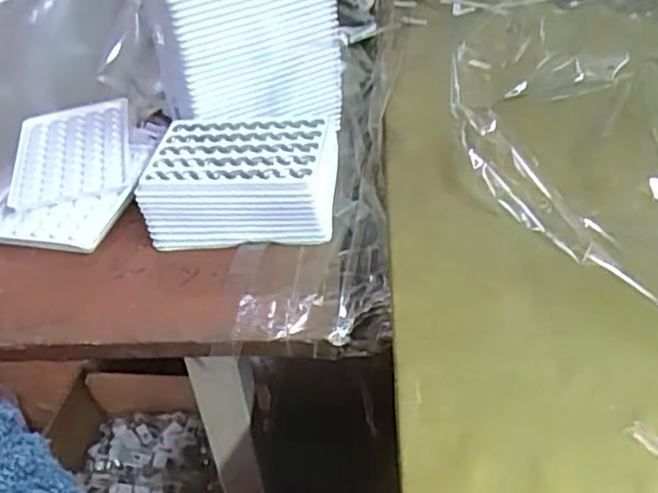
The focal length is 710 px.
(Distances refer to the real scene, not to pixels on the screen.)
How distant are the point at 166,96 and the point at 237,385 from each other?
272mm

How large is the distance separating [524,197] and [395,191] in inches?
5.06

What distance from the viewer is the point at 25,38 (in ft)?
2.419

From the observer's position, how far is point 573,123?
0.503 m

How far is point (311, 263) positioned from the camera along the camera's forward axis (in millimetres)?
481

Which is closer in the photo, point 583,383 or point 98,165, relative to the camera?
point 583,383

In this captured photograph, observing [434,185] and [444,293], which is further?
[434,185]

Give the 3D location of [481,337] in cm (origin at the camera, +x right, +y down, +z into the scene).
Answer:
(7.6, 4.5, 35.4)

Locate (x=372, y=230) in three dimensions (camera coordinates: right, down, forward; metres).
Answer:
(0.029, -0.011, 0.479)

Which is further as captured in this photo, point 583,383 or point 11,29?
point 11,29

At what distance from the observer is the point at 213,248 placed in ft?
1.654

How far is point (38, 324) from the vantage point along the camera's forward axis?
452mm

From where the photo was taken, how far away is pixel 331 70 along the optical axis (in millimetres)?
579

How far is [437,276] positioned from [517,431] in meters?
0.109

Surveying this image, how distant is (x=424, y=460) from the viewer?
303mm

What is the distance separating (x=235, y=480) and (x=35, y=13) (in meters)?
0.522

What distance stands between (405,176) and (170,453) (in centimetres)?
61.1

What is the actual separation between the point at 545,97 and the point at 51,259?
382 millimetres

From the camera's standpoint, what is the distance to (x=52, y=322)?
0.450 meters

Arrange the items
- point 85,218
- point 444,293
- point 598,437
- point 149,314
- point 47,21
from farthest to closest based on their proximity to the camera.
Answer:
point 47,21, point 85,218, point 149,314, point 444,293, point 598,437

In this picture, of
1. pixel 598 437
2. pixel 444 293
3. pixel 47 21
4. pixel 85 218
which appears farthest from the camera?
pixel 47 21

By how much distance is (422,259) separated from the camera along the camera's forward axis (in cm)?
41.5

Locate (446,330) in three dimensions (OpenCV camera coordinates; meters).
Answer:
(0.059, 0.043, 0.361)
